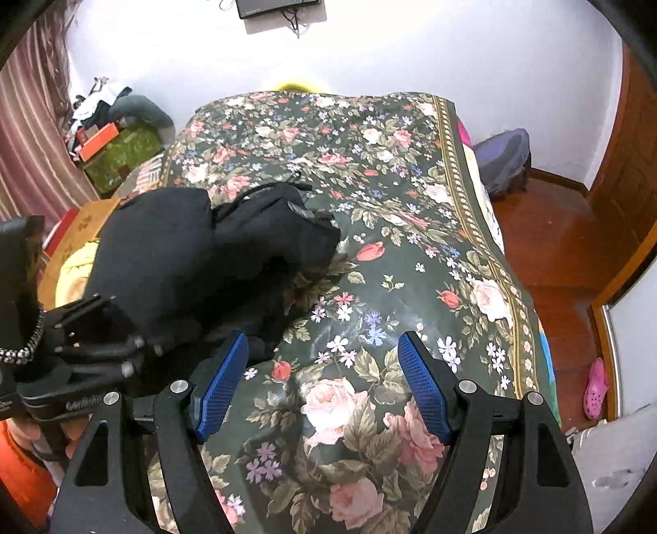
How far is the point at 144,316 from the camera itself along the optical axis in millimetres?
124

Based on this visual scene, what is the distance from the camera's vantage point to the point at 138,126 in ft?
3.70

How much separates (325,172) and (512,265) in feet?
3.08

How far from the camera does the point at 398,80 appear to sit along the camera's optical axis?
98.7 cm

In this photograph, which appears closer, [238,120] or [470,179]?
[470,179]

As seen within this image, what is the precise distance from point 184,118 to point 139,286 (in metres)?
1.73

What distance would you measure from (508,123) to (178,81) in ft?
6.55

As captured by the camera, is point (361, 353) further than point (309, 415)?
Yes

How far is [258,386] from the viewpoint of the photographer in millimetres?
169

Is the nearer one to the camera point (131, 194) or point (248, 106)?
point (248, 106)

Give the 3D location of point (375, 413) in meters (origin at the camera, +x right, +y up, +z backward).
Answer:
(0.035, -0.091, -0.141)

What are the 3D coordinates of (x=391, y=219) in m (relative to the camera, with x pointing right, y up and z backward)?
(0.082, 0.059, -0.278)

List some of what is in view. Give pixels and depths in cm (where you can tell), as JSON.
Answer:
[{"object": "purple bag", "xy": [505, 160], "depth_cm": 91.6}, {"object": "yellow blanket", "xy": [71, 270]}, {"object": "cluttered green box", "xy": [119, 151], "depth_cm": 104.9}, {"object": "wooden lap desk", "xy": [88, 217]}, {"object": "pink shoe", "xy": [595, 386]}, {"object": "garment", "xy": [197, 255]}]

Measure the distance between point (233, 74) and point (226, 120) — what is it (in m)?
0.92

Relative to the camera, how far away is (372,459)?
0.12 m

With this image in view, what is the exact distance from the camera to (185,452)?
0.04 meters

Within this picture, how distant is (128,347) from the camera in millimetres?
103

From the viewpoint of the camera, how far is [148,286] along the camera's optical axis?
0.13 meters
